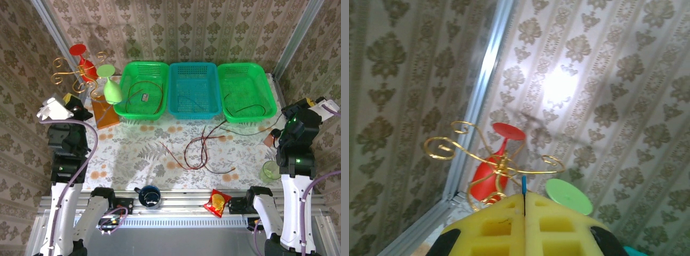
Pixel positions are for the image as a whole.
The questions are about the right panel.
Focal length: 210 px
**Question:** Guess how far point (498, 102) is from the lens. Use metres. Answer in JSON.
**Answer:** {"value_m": 0.645}

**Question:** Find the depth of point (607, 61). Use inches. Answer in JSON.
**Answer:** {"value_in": 21.2}

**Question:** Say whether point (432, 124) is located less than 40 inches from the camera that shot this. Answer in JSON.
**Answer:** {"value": true}

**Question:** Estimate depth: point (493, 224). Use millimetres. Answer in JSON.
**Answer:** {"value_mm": 72}

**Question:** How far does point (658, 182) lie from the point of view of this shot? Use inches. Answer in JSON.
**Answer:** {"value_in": 22.6}

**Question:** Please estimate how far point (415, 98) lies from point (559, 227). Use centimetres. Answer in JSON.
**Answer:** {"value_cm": 41.0}

